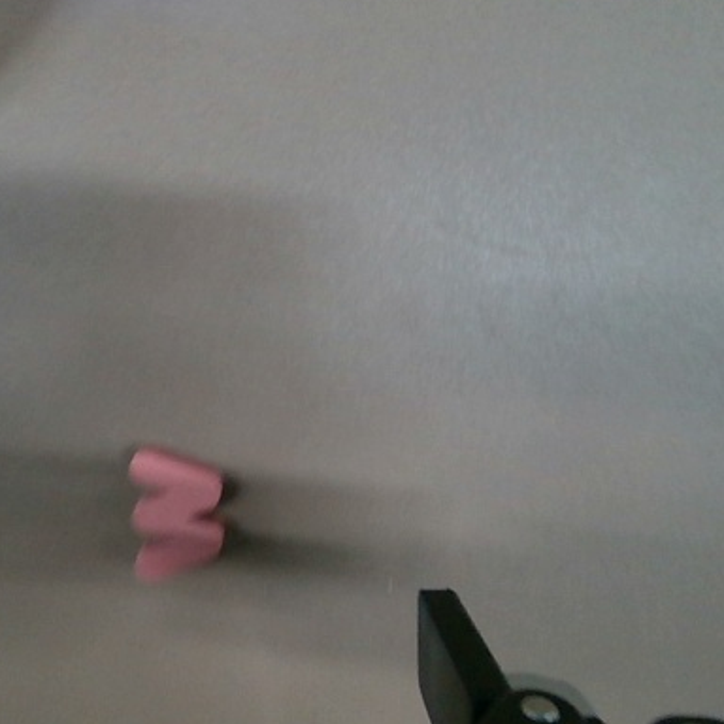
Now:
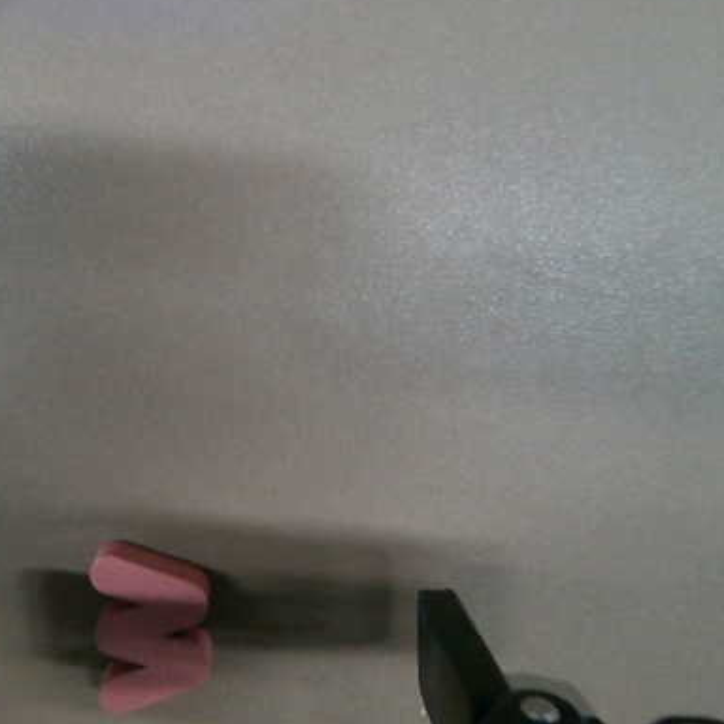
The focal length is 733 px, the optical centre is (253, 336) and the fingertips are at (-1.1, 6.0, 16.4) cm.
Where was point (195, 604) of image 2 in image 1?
[210, 495]
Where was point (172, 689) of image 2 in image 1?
[192, 558]
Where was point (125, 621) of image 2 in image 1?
[154, 508]
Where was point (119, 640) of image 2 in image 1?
[149, 522]
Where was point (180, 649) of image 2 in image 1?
[199, 528]
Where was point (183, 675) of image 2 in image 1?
[202, 548]
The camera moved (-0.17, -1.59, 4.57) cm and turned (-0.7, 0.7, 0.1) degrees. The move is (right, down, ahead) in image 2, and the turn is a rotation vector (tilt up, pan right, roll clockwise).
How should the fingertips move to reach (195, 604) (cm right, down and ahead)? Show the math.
In image 1: (210, 495)
Lens distortion: small
Corrected for the turn = (210, 495) rotated by (0.7, -0.7, -0.1) degrees = (201, 486)
Shift in y = 486 − 604 = -118 px
Pixels from centre = 486 − 336 = 150 px
Depth = (focal length × move down − pixels from centre × move ahead) ÷ shift = (733 × (-1.59) − 150 × 4.57) ÷ (-118) = (-1165.47 − 685.5) ÷ (-118) = -1850.97 ÷ (-118) = 15.7 cm
Right of the camera = (x − centre x) × depth ÷ focal length = (195 − 253) × 15.7 ÷ 733 = -1.2 cm
Down from the camera = (y − centre y) × depth ÷ focal length = (604 − 336) × 15.7 ÷ 733 = 5.7 cm
From the fingertips = (right, down, depth) − fingertips = (-1.2, 5.7, 15.7) − (-1.1, 6.0, 16.4) = (-0.1, -0.3, -0.7) cm
Is that point where the fingertips would close? yes
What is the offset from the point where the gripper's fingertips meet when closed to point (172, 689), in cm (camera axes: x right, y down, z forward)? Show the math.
In image 1: (192, 558)
Lens distortion: small
Corrected for the turn = (192, 558) rotated by (0.7, -0.7, -0.1) degrees = (184, 549)
Shift in y = 549 − 689 = -140 px
Pixels from centre = 549 − 336 = 213 px
Depth = (focal length × move down − pixels from centre × move ahead) ÷ shift = (733 × (-1.59) − 213 × 4.57) ÷ (-140) = (-1165.47 − 973.41) ÷ (-140) = -2138.88 ÷ (-140) = 15.3 cm
Right of the camera = (x − centre x) × depth ÷ focal length = (172 − 253) × 15.3 ÷ 733 = -1.7 cm
Down from the camera = (y − centre y) × depth ÷ focal length = (689 − 336) × 15.3 ÷ 733 = 7.4 cm
From the fingertips = (right, down, depth) − fingertips = (-1.7, 7.4, 15.3) − (-1.1, 6.0, 16.4) = (-0.6, 1.4, -1.1) cm
Is that point where the fingertips would close? maybe
